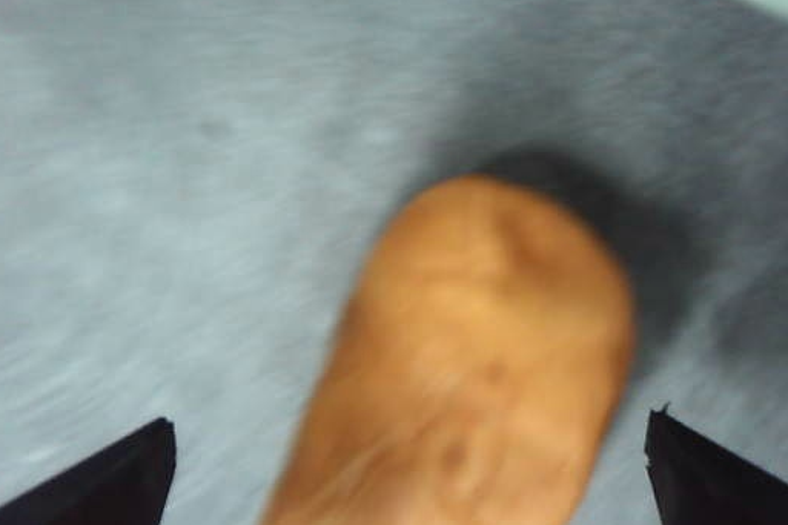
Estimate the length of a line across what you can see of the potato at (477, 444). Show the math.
Actual span ≈ 4.8 cm
Opposite edges: (319, 382), (584, 486)
Span in pixels = √((584 - 319)² + (486 - 382)²) = 285 px
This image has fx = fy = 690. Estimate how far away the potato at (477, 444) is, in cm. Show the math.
Distance = focal length × actual span / span in pixels = 690 × 4.8 / 285 = 11.6 cm
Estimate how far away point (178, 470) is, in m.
0.178
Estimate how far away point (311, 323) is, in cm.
16.3
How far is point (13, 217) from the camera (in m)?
0.179
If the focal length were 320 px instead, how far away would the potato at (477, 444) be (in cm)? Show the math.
Distance = focal length × actual span / span in pixels = 320 × 4.8 / 285 = 5.4 cm
